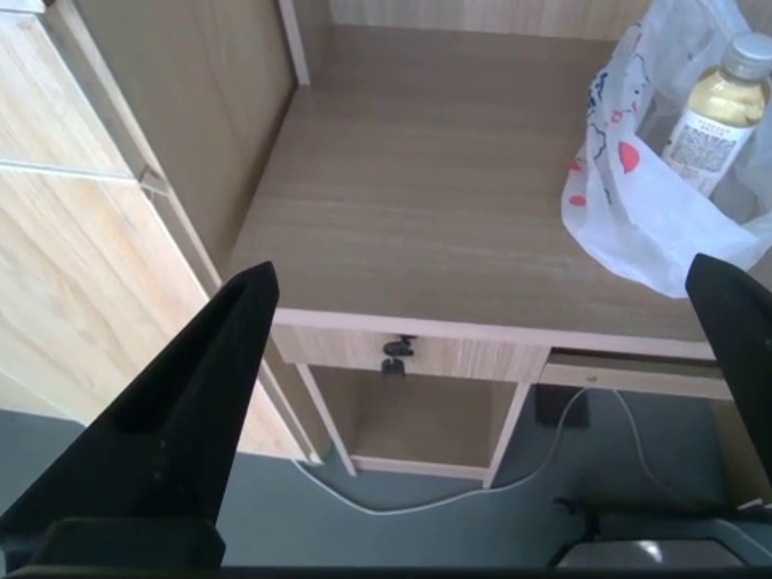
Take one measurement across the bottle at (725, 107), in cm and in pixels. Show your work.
Actual size ≈ 5.9 cm
Opposite edges: (694, 87), (755, 128)
Size in the image = √((755 − 694)² + (128 − 87)²) = 73 px
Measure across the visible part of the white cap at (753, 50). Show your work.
Actual size ≈ 3.8 cm
Opposite edges: (740, 77), (762, 34)
Size in the image = √((762 − 740)² + (77 − 34)²) = 48 px
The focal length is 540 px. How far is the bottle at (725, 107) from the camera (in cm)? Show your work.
Distance = focal length × actual size ÷ size in the image = 540 × 5.9 ÷ 73 = 43.6 cm
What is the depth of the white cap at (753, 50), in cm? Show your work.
Distance = focal length × actual size ÷ size in the image = 540 × 3.8 ÷ 48 = 42.8 cm
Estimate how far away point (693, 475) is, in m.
1.07
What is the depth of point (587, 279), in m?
0.49
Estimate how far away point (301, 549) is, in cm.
100.3
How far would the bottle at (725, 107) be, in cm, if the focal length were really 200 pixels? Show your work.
Distance = focal length × actual size ÷ size in the image = 200 × 5.9 ÷ 73 = 16.2 cm
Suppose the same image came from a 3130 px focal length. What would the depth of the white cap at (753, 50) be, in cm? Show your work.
Distance = focal length × actual size ÷ size in the image = 3130 × 3.8 ÷ 48 = 247.8 cm
